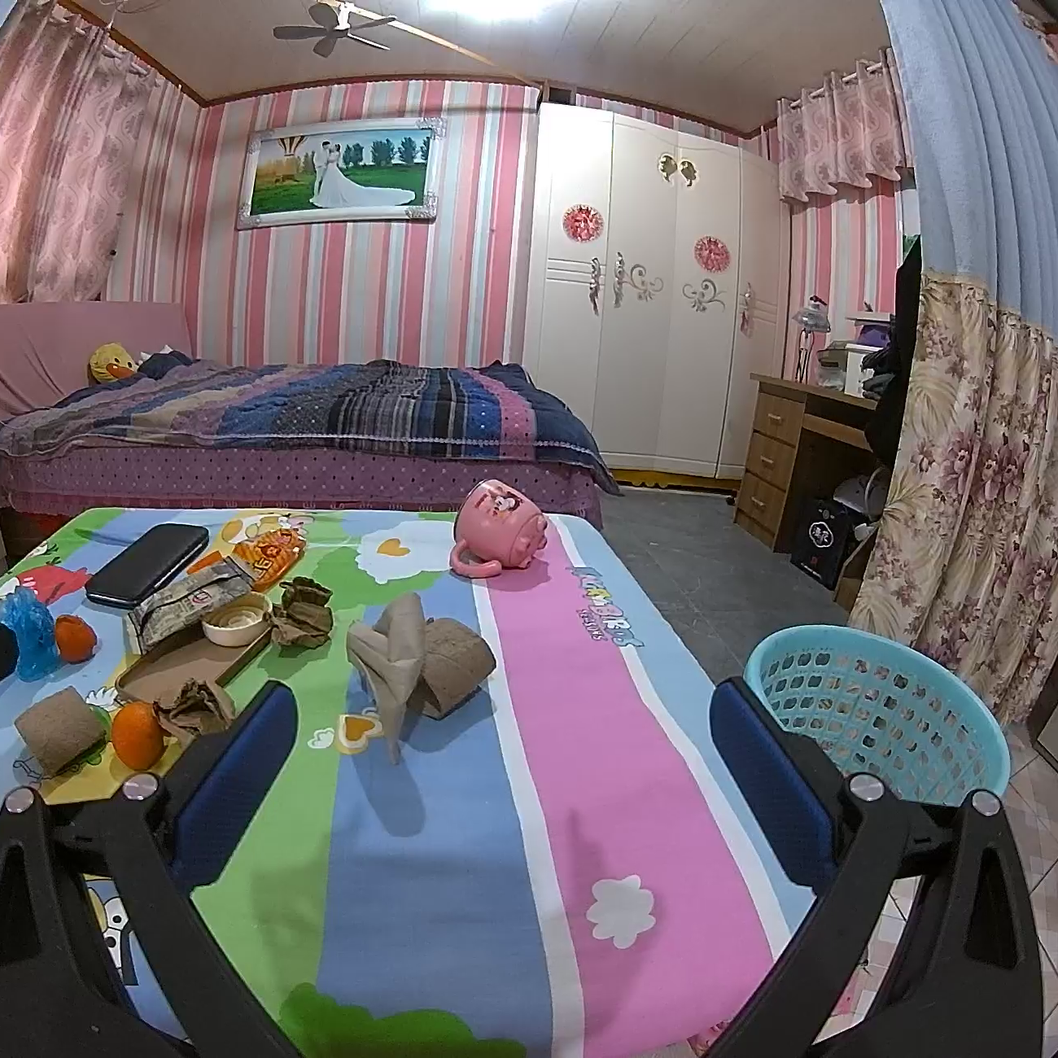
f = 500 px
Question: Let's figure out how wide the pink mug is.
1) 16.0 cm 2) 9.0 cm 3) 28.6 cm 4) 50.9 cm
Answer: 2)

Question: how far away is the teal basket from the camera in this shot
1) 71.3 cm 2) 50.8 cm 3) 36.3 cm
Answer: 3)

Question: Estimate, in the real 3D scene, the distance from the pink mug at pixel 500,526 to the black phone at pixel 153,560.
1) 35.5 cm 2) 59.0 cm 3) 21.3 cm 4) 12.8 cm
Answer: 1)

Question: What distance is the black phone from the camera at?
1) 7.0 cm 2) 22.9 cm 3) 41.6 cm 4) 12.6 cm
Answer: 3)

